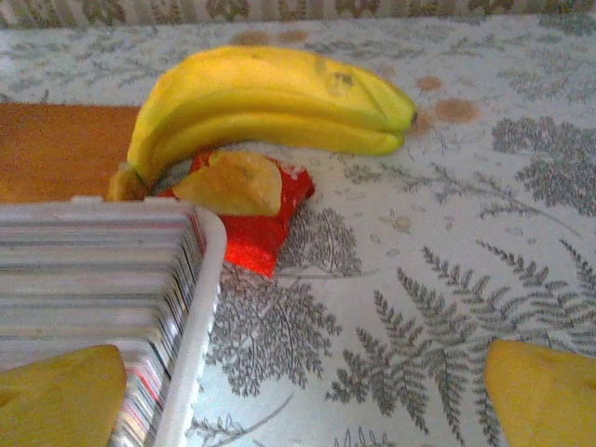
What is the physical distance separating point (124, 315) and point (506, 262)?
0.564 feet

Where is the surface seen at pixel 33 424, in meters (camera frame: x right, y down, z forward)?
(-0.047, 0.035, 0.063)

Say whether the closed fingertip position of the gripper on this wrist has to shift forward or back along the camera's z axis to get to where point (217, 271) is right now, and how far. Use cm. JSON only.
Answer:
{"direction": "forward", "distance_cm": 4.5}

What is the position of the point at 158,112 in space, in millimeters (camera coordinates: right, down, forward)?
(-76, -60, 194)

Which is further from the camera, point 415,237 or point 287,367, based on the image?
point 415,237

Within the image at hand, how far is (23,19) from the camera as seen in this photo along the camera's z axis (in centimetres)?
39.9

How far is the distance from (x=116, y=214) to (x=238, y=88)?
10.2 cm

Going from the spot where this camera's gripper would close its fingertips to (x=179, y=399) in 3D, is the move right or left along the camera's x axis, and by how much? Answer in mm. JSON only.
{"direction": "left", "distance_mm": 38}

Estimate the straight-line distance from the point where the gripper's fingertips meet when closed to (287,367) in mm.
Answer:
66

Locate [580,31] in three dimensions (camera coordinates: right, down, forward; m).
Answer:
(0.253, -0.174, 0.326)

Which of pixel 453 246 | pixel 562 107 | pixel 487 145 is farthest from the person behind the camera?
pixel 562 107

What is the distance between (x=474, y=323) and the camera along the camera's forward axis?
162 mm

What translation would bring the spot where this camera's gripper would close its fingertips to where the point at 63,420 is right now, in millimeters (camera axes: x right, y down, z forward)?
(-48, 3, -22)

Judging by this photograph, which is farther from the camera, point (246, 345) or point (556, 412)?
point (246, 345)

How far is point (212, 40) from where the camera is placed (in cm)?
34.6

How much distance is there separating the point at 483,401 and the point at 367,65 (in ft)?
0.855

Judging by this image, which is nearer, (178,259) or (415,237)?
(178,259)

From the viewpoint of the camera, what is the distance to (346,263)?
185 mm

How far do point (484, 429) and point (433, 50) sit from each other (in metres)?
0.296

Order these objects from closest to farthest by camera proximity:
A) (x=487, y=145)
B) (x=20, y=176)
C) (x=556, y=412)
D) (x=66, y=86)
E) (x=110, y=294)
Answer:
1. (x=556, y=412)
2. (x=110, y=294)
3. (x=20, y=176)
4. (x=487, y=145)
5. (x=66, y=86)

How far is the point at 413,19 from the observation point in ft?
1.170

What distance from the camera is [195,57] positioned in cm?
19.3

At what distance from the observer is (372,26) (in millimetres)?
351

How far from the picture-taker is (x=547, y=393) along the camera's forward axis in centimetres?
7.2

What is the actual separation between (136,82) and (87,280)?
239 millimetres

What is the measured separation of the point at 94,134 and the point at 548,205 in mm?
278

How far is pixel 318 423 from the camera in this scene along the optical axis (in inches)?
5.52
